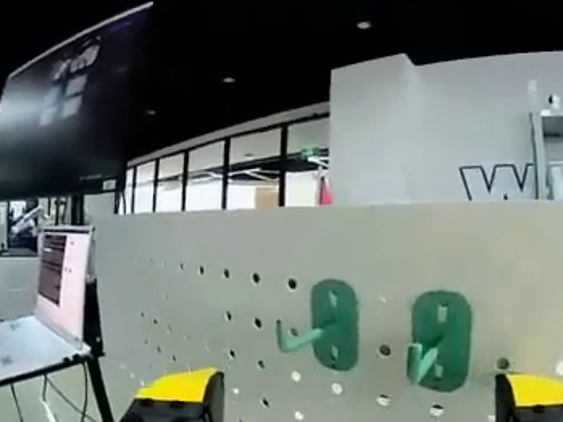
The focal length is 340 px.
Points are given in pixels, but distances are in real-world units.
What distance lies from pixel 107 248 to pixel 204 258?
7.63 inches

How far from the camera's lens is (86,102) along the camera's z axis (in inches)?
21.68

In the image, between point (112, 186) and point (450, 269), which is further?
point (112, 186)

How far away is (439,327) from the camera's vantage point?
0.121 metres

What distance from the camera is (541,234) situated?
0.097 metres

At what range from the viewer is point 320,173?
3.617 metres

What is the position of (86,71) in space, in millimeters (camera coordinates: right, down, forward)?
(-405, -271, 563)

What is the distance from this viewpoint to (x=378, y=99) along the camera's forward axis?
268.1 cm

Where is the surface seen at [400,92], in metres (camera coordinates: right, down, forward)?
(0.952, -0.992, 2.574)

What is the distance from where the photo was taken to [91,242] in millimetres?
627

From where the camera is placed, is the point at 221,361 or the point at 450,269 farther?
the point at 221,361

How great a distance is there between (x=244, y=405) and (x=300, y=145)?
12.286 feet

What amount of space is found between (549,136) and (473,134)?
59.4 centimetres

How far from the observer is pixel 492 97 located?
2.107 m

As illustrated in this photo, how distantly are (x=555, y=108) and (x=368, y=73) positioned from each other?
1665mm

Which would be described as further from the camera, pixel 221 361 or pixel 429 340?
pixel 221 361

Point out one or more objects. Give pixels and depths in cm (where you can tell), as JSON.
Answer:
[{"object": "stand", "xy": [95, 374], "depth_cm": 68.1}, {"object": "dark screen", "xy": [68, 103]}]

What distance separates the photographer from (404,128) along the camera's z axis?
8.325 feet
